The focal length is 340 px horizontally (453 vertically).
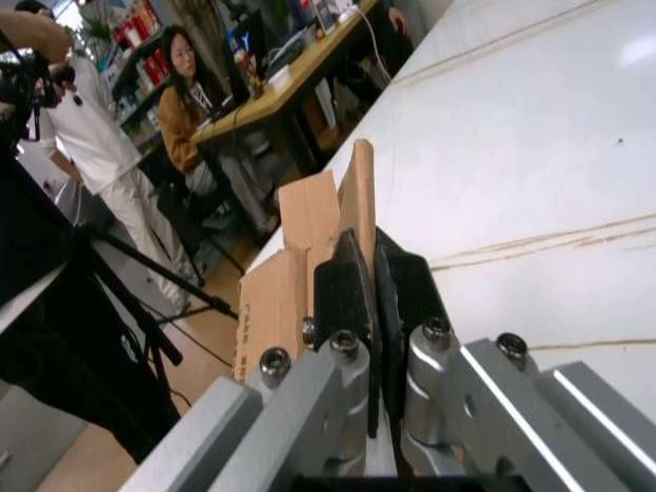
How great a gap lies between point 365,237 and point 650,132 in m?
0.285

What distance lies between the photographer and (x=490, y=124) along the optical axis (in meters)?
0.393

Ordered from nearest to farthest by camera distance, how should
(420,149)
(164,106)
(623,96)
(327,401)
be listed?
(327,401), (623,96), (420,149), (164,106)

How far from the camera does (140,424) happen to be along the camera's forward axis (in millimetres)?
868

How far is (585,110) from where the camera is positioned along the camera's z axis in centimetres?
31.9

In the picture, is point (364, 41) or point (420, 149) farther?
point (364, 41)

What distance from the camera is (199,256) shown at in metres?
2.617

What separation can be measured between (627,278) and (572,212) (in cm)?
6.2

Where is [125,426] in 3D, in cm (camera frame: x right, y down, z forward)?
(-50.4, 33.7, 83.8)

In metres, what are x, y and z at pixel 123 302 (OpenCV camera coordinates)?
(-0.561, 0.115, 0.927)

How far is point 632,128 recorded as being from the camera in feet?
0.911

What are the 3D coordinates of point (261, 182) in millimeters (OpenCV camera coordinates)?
(-421, -304, 2171)

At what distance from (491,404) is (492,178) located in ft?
0.992

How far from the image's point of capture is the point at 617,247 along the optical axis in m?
0.225

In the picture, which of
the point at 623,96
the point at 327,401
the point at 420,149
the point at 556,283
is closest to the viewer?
the point at 327,401

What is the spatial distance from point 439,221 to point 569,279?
0.126m

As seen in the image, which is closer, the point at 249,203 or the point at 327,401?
the point at 327,401

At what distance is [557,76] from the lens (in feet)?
1.239

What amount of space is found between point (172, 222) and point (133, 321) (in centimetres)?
127.1

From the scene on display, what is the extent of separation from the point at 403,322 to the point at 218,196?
228.6 centimetres

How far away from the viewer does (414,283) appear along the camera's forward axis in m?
0.105

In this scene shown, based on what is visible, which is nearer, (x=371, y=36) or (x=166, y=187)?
(x=371, y=36)

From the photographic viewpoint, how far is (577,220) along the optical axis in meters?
0.253
